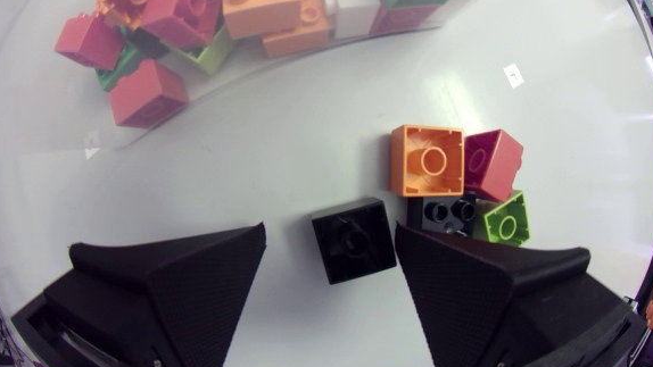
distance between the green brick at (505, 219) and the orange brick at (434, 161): 5.5 cm
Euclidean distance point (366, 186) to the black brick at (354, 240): 3.2 cm
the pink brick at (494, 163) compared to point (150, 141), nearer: the pink brick at (494, 163)
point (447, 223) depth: 11.5 cm
